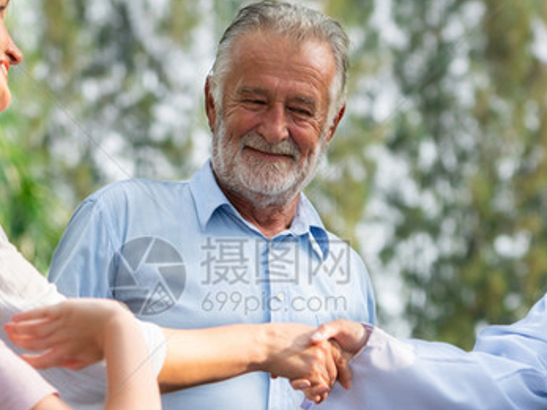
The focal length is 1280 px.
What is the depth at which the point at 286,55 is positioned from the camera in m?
2.44

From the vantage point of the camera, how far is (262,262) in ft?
7.94

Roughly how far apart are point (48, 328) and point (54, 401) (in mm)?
155

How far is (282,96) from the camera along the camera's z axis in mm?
2425

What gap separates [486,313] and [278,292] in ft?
1.77

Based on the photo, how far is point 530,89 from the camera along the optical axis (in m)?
3.55

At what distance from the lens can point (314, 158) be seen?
2446 mm

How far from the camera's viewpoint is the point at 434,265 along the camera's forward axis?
3.08 m

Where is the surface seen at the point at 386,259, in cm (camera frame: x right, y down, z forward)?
(24, 12, 272)

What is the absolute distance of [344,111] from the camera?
252cm

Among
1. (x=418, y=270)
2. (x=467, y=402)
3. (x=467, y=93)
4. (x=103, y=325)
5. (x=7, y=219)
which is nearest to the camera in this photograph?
(x=103, y=325)

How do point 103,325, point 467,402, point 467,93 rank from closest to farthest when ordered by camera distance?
point 103,325, point 467,402, point 467,93

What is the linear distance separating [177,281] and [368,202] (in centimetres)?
51

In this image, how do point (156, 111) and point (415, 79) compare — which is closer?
point (156, 111)

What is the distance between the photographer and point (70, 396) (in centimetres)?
176

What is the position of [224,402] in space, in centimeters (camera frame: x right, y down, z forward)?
(-9, 35, 227)

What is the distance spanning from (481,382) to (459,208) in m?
0.94

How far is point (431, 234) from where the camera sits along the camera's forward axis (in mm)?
3172

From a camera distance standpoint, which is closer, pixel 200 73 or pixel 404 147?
pixel 200 73

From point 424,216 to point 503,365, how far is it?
2.46 feet

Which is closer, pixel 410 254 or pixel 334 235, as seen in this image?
pixel 334 235

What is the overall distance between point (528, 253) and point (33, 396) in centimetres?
181

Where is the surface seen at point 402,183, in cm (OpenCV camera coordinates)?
(29, -5, 286)
